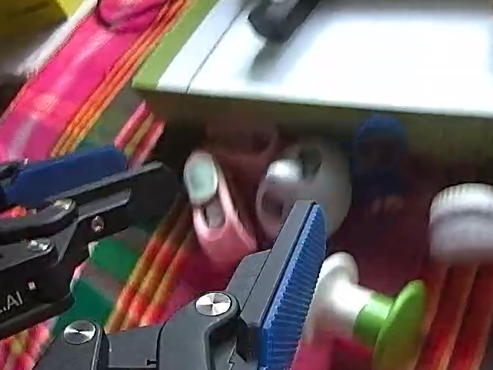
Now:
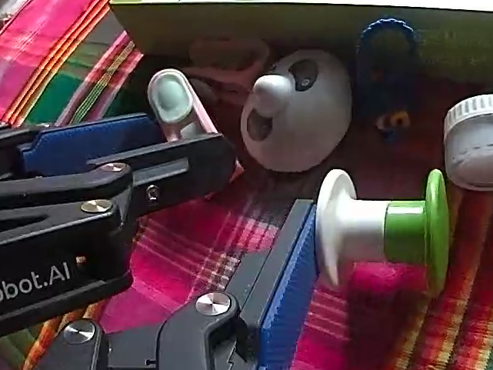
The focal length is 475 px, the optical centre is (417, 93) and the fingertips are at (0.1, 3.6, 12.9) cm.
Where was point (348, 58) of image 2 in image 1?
[347, 149]
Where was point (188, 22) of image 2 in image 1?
[204, 106]
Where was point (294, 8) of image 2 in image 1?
[298, 106]
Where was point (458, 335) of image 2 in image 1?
out of view
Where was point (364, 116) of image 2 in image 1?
[362, 199]
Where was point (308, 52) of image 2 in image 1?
[312, 140]
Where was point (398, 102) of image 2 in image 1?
[392, 189]
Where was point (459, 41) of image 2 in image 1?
[445, 133]
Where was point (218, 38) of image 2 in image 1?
[232, 120]
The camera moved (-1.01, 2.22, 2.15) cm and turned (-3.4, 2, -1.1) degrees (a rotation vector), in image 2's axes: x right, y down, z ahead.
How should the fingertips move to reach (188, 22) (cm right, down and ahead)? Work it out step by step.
Same point in image 1: (204, 106)
Lens distortion: too large to triangulate
Depth by eye ≈ 18.2 cm
Right of the camera ≈ -9.6 cm
Down from the camera ≈ -3.0 cm
From the fingertips = (right, down, depth) − fingertips = (-9.6, -3.0, 18.2) − (0.1, 3.6, 12.9) = (-9.7, -6.6, 5.3) cm
Is that point where the fingertips would close? no
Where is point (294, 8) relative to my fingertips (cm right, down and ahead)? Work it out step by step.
Same point in image 1: (298, 106)
Lens distortion: small
Corrected for the turn = (298, 106) rotated by (3.4, -2, 1.1) degrees = (280, 75)
Shift in y = 75 − 8 = 67 px
Pixels from centre = 75 − 93 = -18 px
Depth = (focal length × move down − pixels from centre × move ahead) ÷ shift = (475 × 2.22 − (-18) × 2.15) ÷ 67 = (1054.5 − (-38.7)) ÷ 67 = 1093.2 ÷ 67 = 16.3 cm
Right of the camera ≈ -4.4 cm
Down from the camera ≈ -3.0 cm
From the fingertips = (right, down, depth) − fingertips = (-4.4, -3.0, 16.3) − (0.1, 3.6, 12.9) = (-4.5, -6.6, 3.4) cm
Is that point where the fingertips would close? no
